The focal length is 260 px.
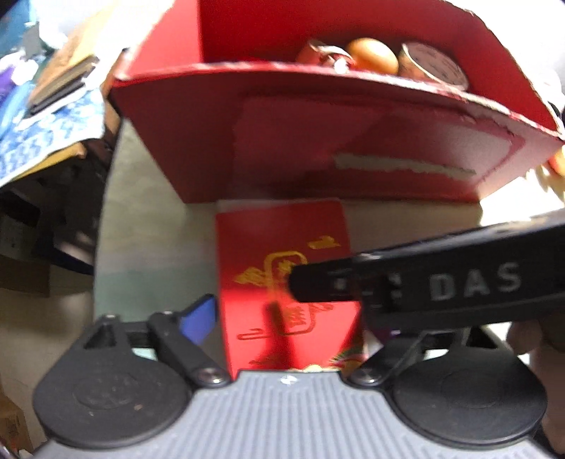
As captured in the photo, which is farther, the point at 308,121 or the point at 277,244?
the point at 277,244

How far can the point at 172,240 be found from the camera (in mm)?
193

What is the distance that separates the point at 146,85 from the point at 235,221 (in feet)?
0.310

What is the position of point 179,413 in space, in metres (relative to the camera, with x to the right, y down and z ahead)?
(-0.025, 0.040, 0.046)

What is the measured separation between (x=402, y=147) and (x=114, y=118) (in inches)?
22.11

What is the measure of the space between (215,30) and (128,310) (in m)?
0.272

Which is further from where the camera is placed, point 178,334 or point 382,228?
point 382,228

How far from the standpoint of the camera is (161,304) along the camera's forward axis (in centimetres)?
17.8

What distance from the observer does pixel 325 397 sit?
0.056 m

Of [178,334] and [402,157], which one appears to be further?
[402,157]

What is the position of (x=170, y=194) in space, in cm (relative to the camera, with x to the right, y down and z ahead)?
(-10.2, -3.7, 20.3)

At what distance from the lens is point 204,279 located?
18.6 centimetres

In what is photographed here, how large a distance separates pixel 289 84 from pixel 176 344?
0.339ft

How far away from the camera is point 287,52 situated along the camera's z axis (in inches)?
9.26

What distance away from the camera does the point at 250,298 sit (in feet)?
0.472

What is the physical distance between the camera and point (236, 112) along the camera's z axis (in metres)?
0.107

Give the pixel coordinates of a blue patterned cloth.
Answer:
[46,138]

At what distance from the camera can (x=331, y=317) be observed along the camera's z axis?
14.3 cm

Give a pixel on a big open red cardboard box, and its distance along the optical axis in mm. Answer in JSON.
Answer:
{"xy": [318, 141], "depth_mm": 131}
